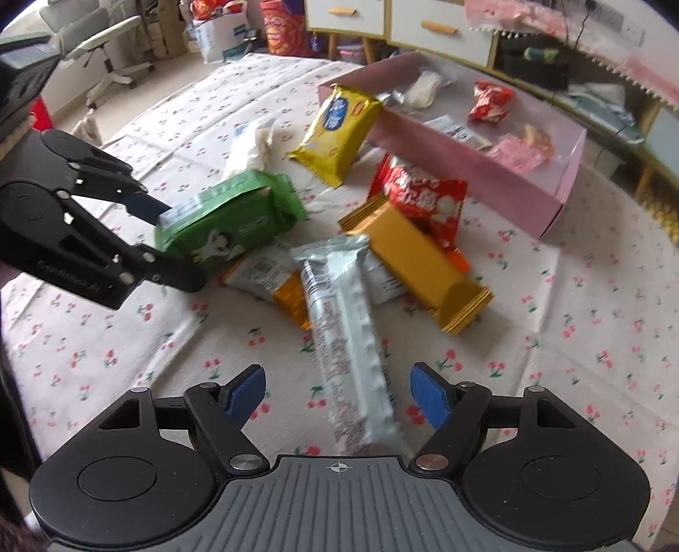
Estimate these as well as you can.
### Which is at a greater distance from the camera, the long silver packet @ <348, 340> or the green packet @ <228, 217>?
Probably the green packet.

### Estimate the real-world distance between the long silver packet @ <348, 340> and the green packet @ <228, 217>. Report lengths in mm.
roughly 107 millimeters

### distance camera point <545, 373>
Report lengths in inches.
The camera is 6.7 inches from point <545, 373>.

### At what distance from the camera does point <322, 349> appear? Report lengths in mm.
I'd estimate 156 millimeters.

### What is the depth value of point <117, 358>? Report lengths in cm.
The depth is 18.0 centimeters.

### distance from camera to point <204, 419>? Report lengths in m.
Looks like 0.070 meters.

